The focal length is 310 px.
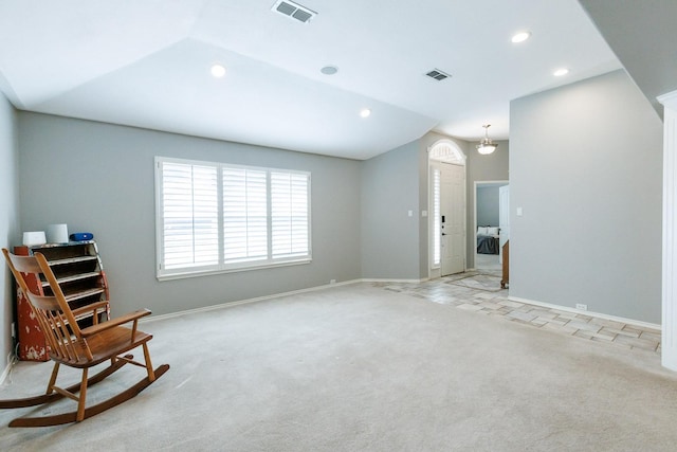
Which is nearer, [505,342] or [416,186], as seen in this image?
[505,342]

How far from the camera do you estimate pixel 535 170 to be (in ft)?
14.6

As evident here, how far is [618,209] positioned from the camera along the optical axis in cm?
374

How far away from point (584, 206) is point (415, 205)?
2.53 meters

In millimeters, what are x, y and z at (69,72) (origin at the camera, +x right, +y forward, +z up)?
(-2359, 2756, 1344)

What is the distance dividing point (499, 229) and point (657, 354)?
22.4 feet

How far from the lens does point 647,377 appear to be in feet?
7.99

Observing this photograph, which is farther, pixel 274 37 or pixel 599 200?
pixel 599 200

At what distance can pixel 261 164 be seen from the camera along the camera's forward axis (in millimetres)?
4910

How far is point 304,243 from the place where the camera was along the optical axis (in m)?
5.45

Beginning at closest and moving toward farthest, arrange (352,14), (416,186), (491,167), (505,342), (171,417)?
(171,417) < (352,14) < (505,342) < (416,186) < (491,167)

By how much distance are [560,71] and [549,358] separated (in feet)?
10.5

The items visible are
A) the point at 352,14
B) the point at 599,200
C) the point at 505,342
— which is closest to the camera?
the point at 352,14

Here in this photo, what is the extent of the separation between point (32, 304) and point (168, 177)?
2.38 metres

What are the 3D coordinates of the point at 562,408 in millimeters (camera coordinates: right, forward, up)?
(1463, 2057, -1190)

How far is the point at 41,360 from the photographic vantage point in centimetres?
285

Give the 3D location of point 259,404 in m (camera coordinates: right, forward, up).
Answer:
(-0.53, 2.13, -1.21)

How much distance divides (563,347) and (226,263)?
4128 millimetres

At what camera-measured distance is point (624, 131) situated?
3674mm

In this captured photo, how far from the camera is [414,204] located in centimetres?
587

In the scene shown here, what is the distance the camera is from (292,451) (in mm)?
1692

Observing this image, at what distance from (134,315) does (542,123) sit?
517cm

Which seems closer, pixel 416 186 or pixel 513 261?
pixel 513 261
